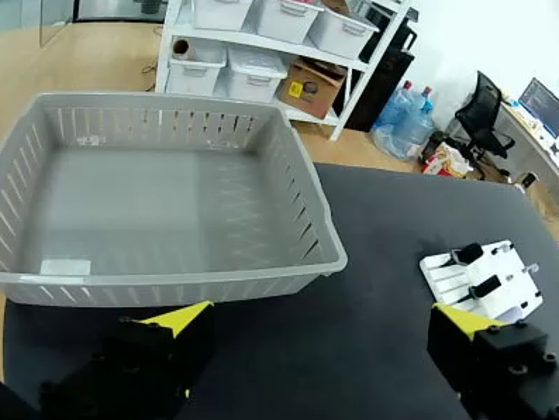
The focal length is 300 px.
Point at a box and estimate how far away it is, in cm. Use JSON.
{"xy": [310, 88], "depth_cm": 166.0}
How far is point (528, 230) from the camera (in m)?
0.647
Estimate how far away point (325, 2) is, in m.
1.412
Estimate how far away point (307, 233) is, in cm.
30.1
